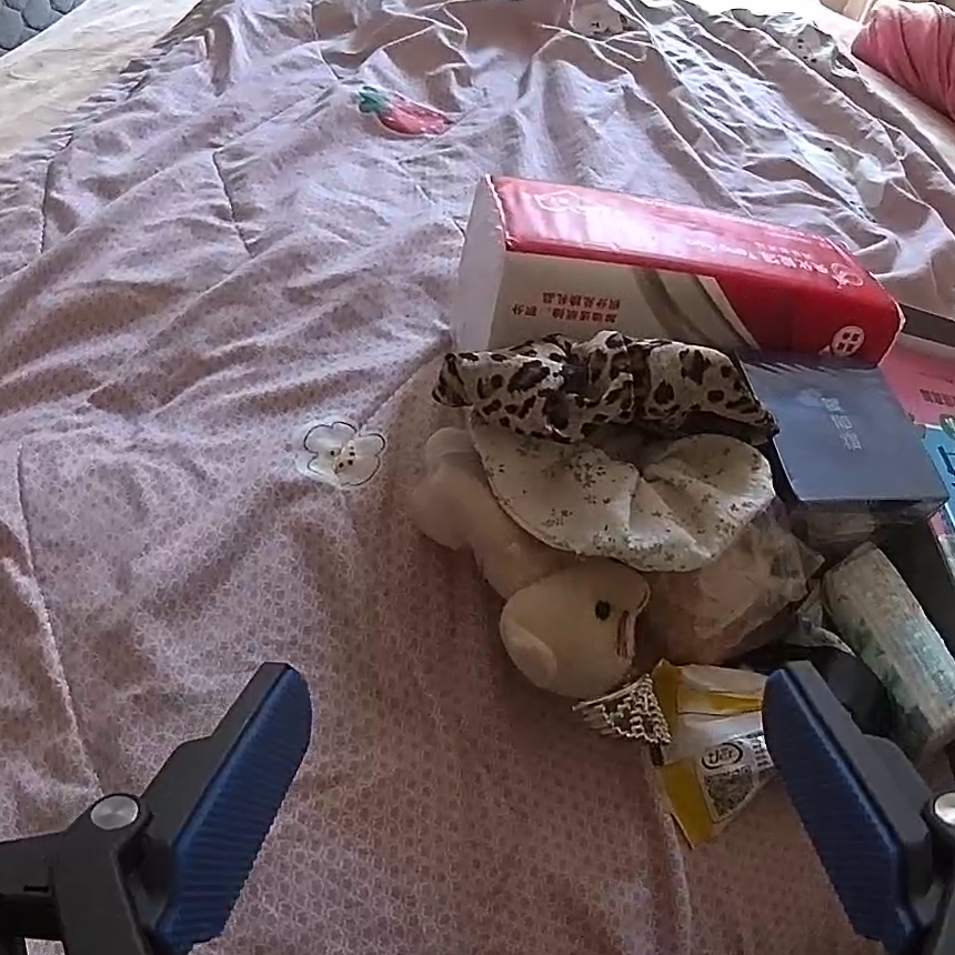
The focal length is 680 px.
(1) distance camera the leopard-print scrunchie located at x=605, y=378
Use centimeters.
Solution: 18.9 centimeters
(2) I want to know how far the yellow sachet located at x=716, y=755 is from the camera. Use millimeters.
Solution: 193 millimeters
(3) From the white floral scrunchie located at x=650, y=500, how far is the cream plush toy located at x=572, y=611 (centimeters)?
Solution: 3.7 centimeters
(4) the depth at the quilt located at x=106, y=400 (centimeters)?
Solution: 23.1 centimeters
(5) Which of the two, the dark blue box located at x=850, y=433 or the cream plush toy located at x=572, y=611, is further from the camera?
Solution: the dark blue box
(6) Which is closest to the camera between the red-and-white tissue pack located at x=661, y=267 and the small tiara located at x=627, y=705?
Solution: the small tiara
